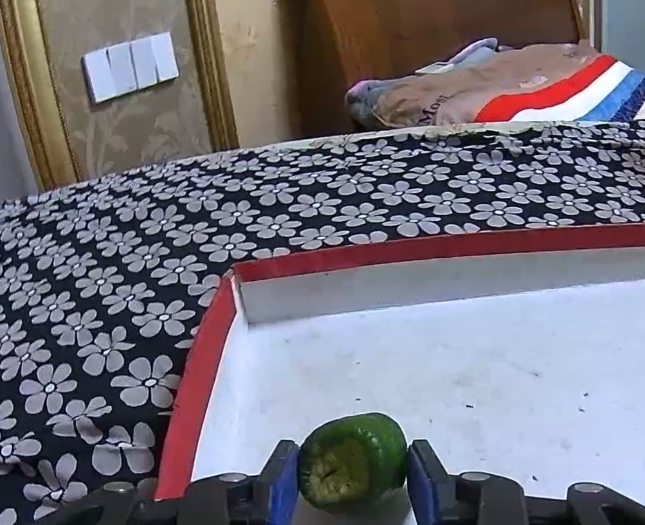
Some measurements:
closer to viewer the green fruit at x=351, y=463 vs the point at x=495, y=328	The green fruit at x=351, y=463.
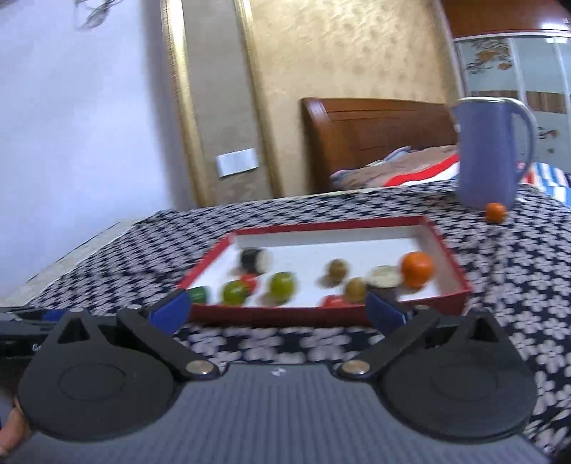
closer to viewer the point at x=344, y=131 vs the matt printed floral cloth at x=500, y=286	The matt printed floral cloth at x=500, y=286.
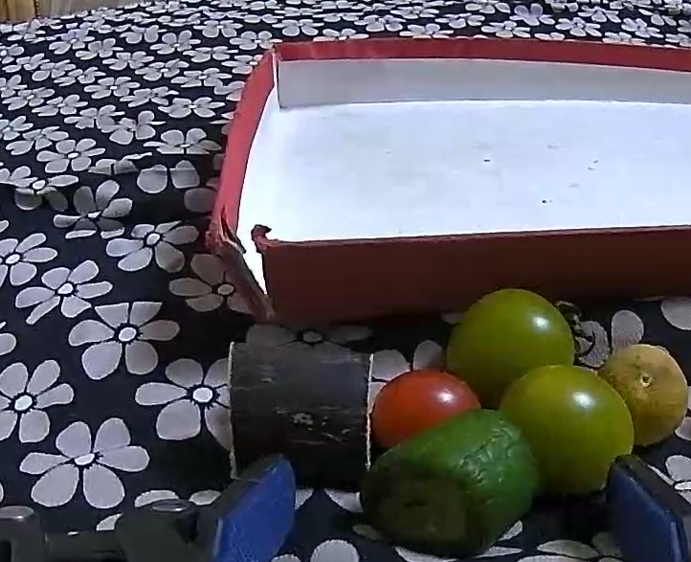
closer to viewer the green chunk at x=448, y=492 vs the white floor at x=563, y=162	The green chunk.
